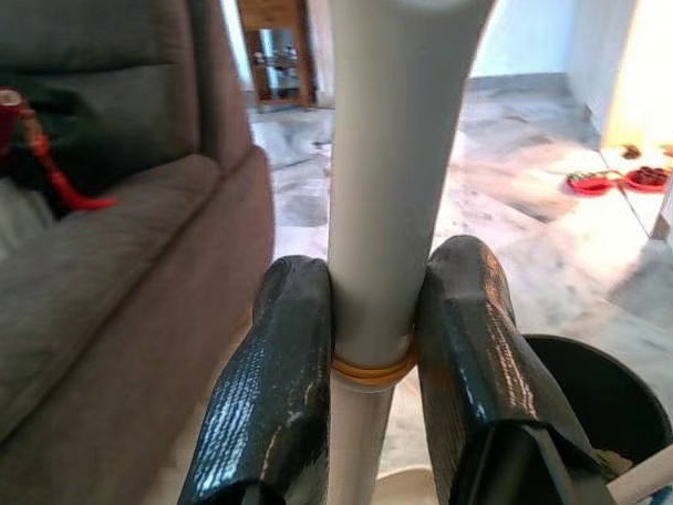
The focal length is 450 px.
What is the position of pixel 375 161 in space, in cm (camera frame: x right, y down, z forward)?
(0.6, -1.4, 7.0)

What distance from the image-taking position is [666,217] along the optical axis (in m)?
1.237

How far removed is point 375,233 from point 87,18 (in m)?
0.909

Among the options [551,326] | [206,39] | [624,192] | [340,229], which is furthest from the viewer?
[624,192]

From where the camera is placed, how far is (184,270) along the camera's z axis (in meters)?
0.801

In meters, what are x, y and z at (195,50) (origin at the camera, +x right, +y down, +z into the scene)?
(-0.268, -0.384, 0.855)

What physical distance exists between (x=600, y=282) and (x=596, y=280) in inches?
0.51

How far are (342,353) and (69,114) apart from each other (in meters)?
0.842

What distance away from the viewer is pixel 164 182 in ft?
2.650

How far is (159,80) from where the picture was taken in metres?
0.811

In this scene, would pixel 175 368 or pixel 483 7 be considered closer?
pixel 483 7

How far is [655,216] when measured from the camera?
137.7 centimetres

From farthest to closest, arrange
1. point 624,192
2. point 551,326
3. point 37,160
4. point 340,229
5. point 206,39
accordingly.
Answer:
point 624,192 → point 551,326 → point 206,39 → point 37,160 → point 340,229

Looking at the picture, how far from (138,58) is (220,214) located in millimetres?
310

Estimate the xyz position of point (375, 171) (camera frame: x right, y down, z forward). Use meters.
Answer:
(0.006, -0.013, 0.072)

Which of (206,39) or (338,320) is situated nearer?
(338,320)

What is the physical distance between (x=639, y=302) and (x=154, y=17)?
124.4cm

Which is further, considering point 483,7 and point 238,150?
point 238,150

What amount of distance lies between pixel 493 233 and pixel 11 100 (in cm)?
125.9

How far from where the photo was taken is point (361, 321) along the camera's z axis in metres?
0.088

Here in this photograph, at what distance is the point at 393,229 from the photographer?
0.080 meters

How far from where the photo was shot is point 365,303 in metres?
0.085

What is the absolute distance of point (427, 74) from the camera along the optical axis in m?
0.063
